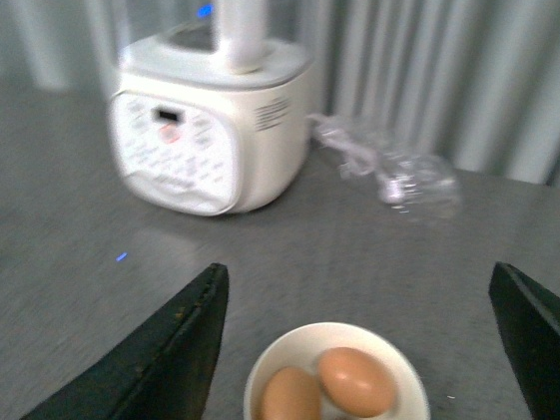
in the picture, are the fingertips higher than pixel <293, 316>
Yes.
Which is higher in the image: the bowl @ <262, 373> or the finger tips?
In the image, the finger tips appear higher than the bowl @ <262, 373>.
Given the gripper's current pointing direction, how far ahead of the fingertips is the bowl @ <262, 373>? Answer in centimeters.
9.3cm more.
